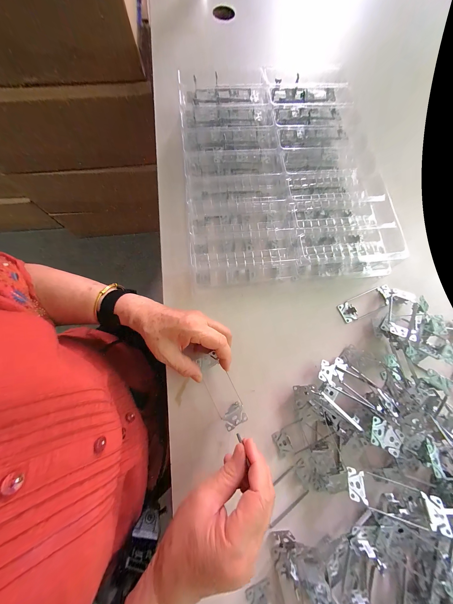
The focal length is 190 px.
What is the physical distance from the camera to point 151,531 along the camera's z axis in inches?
8.92

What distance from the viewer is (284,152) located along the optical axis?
339mm

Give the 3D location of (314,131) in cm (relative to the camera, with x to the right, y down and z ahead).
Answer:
(16.5, -32.0, 36.4)

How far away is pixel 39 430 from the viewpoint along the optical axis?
151 millimetres

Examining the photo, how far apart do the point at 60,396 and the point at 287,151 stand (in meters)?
0.464

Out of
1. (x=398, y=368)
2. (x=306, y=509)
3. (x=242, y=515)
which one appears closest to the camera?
(x=242, y=515)

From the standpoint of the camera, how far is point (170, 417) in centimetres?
28.9

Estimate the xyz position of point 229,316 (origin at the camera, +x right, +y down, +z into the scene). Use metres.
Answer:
(0.005, 0.026, 0.354)

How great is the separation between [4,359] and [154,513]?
0.249 m

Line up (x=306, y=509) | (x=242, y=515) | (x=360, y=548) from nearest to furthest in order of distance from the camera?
(x=242, y=515) → (x=360, y=548) → (x=306, y=509)

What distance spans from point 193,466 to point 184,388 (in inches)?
3.96

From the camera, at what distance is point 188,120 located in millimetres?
365

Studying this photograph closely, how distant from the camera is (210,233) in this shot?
381 mm

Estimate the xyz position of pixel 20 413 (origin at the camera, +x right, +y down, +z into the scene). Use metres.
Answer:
(-0.156, 0.084, 0.147)

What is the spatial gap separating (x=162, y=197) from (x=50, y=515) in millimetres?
490

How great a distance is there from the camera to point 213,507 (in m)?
0.186

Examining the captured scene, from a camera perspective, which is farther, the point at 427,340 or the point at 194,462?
the point at 427,340

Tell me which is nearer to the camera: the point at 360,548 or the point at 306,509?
the point at 360,548

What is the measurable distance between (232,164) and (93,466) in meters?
0.463

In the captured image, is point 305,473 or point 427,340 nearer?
point 305,473

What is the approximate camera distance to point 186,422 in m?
0.290

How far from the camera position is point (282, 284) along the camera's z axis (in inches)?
13.54

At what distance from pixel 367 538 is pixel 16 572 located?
0.344 meters
